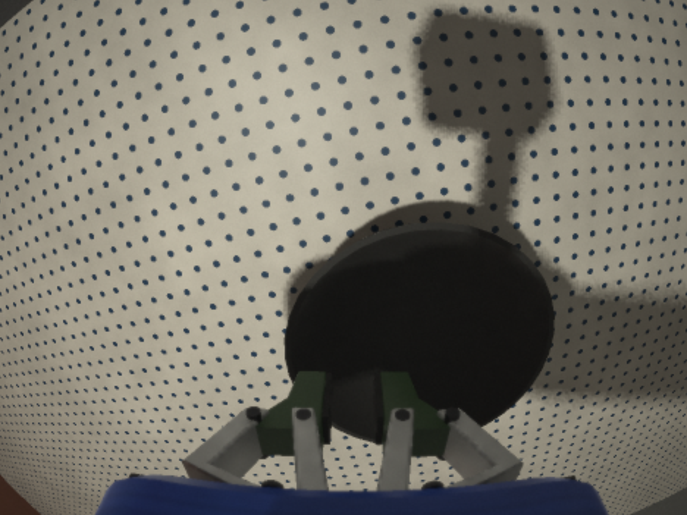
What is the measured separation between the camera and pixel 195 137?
0.18m

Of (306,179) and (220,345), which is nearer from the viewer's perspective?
(306,179)

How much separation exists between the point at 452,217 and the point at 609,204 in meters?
0.10

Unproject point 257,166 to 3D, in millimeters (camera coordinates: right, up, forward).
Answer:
(-43, 46, 184)

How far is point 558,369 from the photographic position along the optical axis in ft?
0.76

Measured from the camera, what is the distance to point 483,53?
15.8cm

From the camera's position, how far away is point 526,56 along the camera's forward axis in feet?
0.51

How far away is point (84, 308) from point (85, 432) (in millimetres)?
154

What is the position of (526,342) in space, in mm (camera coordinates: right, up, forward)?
(99, -45, 185)

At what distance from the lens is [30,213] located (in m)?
0.19

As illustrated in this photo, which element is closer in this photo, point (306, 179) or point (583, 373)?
point (306, 179)

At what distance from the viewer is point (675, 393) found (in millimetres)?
247

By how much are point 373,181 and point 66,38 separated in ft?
0.64

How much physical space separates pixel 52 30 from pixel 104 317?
188 mm

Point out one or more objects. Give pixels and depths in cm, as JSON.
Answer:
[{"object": "bowl", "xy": [424, 322], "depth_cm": 21.3}]

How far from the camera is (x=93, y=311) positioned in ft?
0.72

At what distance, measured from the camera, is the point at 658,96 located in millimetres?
155
